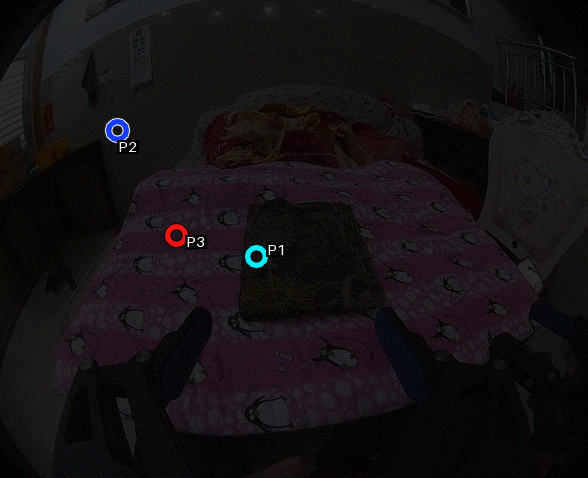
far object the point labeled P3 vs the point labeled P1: the point labeled P3
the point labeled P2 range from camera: 1.117 m
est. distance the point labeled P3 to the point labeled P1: 0.212 m
